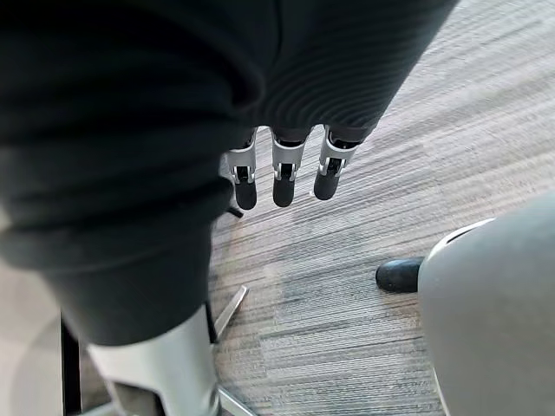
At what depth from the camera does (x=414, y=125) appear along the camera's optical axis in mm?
559

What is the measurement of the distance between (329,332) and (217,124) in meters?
0.586

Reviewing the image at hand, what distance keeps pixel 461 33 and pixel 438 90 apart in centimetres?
13.8

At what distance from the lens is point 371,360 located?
519 mm

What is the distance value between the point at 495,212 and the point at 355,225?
248mm

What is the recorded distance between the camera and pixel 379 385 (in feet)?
1.661

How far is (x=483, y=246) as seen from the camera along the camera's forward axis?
204mm

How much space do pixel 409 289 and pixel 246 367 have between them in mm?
400

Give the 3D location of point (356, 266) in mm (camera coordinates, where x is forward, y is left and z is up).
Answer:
(558, -184, -102)

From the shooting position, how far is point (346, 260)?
0.568 meters

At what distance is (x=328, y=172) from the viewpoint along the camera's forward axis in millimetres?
156

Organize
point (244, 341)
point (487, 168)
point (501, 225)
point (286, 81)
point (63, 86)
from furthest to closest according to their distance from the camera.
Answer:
1. point (244, 341)
2. point (487, 168)
3. point (501, 225)
4. point (286, 81)
5. point (63, 86)

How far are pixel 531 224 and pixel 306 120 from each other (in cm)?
20.8

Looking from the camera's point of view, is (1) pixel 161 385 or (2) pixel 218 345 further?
(2) pixel 218 345

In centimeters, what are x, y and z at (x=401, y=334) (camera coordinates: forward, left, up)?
(50.7, -25.3, -22.5)

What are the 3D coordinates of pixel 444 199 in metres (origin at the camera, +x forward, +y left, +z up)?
(0.517, -0.344, 0.038)

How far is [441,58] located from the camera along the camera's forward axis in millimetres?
560

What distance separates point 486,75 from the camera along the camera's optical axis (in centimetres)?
52.3

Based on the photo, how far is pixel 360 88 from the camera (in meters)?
0.062

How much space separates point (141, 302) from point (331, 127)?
0.073 metres

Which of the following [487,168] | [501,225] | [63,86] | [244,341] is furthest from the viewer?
[244,341]

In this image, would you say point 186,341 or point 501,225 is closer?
point 186,341

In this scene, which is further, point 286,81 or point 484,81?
point 484,81
